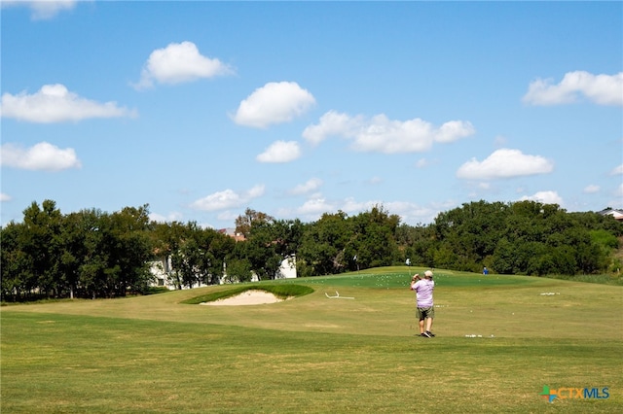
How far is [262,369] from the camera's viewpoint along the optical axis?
1579cm

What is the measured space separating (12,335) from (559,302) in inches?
1149

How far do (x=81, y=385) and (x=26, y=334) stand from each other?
13.4 meters

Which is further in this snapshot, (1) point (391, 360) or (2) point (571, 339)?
(2) point (571, 339)

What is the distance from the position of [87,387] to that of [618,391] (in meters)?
9.73

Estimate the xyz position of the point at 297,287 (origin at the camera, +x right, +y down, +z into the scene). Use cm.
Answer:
(-109, 622, 5422)

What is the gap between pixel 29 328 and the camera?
27969 mm

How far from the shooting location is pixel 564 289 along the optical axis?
158 feet

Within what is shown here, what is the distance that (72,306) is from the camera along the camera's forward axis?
44.9 meters

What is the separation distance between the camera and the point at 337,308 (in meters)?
39.5

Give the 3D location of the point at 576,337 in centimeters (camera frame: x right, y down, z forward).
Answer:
(931, 459, 2455)

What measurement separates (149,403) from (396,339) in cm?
1233

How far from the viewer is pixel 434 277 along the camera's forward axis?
2441 inches

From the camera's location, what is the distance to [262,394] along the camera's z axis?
12461 mm

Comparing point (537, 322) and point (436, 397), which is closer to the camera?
point (436, 397)

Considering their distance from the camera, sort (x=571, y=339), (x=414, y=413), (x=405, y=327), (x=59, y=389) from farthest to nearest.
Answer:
(x=405, y=327)
(x=571, y=339)
(x=59, y=389)
(x=414, y=413)

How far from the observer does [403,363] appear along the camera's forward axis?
1627cm

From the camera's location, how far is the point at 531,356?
17.5 metres

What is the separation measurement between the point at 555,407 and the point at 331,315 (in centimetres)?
2547

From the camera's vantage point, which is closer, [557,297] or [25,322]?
[25,322]

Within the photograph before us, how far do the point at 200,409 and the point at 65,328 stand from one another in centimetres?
1884

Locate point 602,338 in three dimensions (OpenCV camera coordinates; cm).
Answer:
(1003, 455, 2416)

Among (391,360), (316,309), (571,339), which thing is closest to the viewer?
(391,360)
